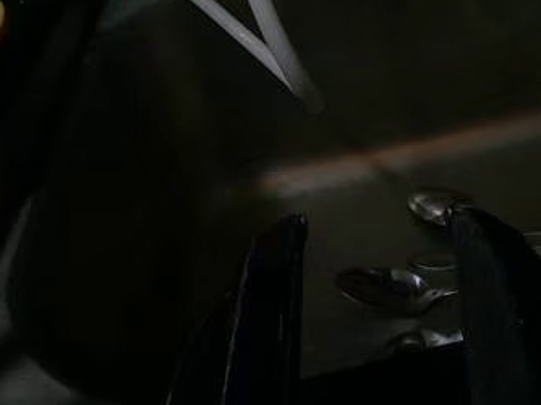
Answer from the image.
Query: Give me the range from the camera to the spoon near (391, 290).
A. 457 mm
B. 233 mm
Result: A. 457 mm
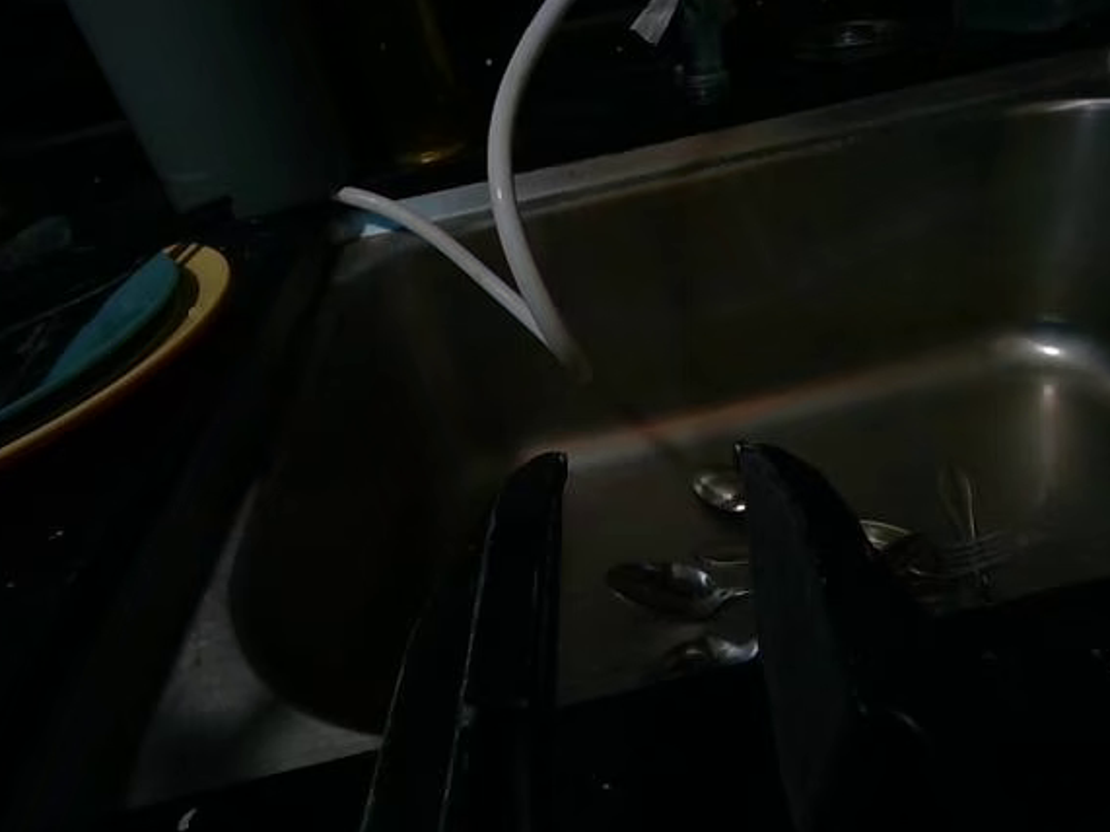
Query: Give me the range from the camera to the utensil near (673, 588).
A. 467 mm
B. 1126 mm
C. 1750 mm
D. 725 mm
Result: A. 467 mm
